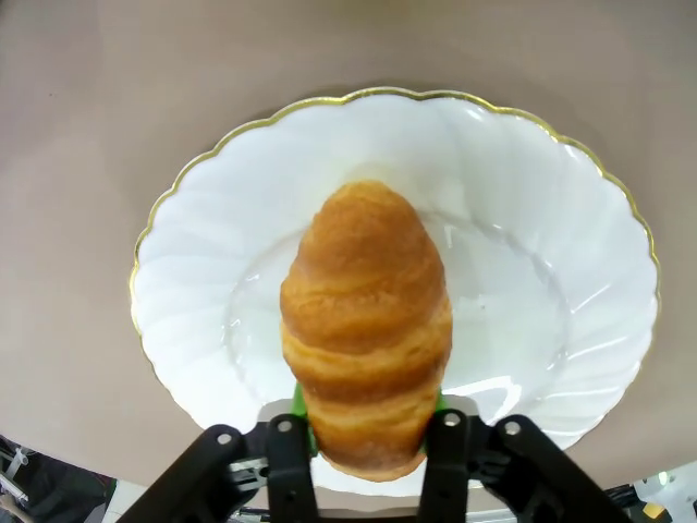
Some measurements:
### Is the distance from the camera to point (176,264) smaller than the distance from the camera to the golden-brown croissant at (366,316)?
no

### Estimate, in the real 3D scene, the distance from the golden-brown croissant at (366,316) to point (616,271). Reply in plain English.
About 9.0 cm.

### Calculate the distance from point (176,264) to point (551,80). Reply in plain English.
approx 13.6 cm

### So how far away from us is point (551,80) in this picture? Reply in plain English.
9.4 cm or so.

### Where along the depth axis is point (110,100), counting from the camera? Reply in plain English.
About 11.0 cm.

